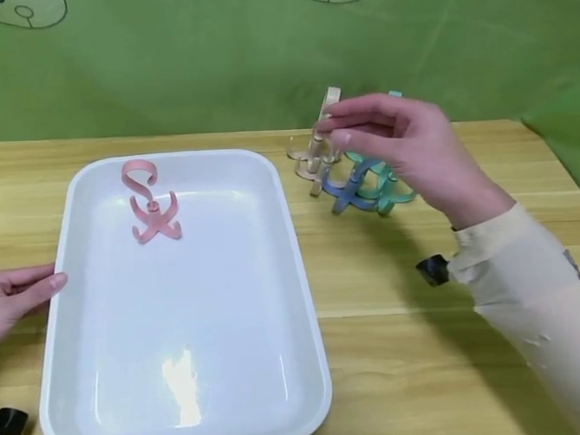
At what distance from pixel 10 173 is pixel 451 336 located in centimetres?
60.5

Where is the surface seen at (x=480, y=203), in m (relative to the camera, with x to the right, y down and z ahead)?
(0.139, -0.012, 0.339)

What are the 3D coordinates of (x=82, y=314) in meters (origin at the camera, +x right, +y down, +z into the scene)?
(-0.223, 0.117, 0.426)

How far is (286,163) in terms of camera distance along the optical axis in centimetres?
60.6

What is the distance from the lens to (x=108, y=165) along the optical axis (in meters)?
0.482

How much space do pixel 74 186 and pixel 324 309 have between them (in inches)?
12.75

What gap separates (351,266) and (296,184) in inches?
5.97

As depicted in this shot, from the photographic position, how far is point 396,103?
0.367 meters

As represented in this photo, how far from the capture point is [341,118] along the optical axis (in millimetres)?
394

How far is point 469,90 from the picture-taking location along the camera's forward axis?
633 millimetres

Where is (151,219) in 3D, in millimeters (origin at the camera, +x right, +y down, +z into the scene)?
(-175, 3, 512)

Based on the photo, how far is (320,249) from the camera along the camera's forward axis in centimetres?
52.2

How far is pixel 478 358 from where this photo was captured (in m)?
0.484

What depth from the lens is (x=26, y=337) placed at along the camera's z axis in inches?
16.47

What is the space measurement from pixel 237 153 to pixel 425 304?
0.949 ft

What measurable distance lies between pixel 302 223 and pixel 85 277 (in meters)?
0.274

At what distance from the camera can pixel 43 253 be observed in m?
0.484
